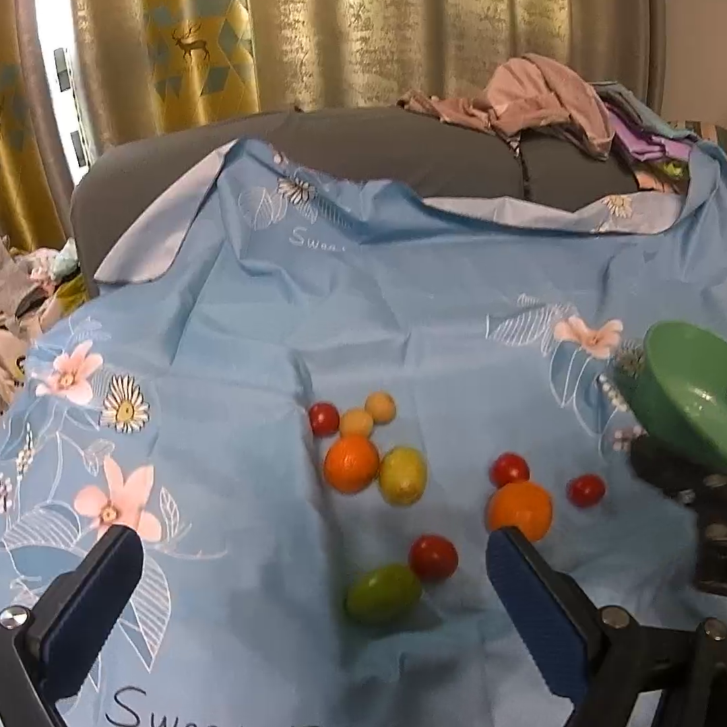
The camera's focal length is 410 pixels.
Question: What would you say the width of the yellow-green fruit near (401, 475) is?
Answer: ~3.5 centimeters

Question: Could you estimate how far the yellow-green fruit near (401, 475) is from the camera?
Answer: ~27.4 centimeters

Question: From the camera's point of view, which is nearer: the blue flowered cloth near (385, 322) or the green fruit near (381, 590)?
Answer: the green fruit

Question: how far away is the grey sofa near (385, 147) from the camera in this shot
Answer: ~54.5 centimeters

